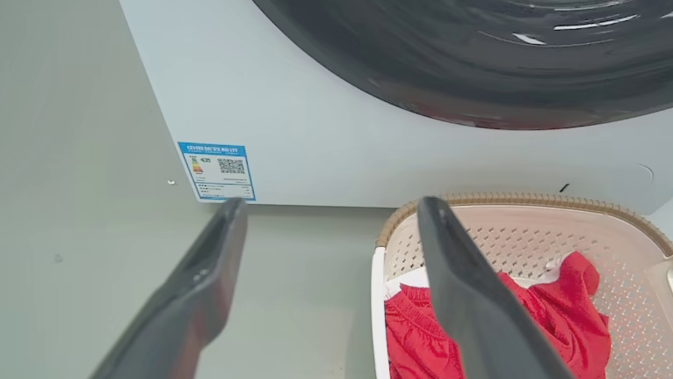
**Question:** From the camera's viewpoint, is the spot at column 665, row 53 closer in than the spot at column 43, row 98?
**Answer:** yes

**Question:** Range to the spot at column 485, row 217?
**Answer:** ~43.0 cm

**Question:** Along the viewing direction, how far away is the spot at column 476, row 89?
**Answer:** ~34.3 cm

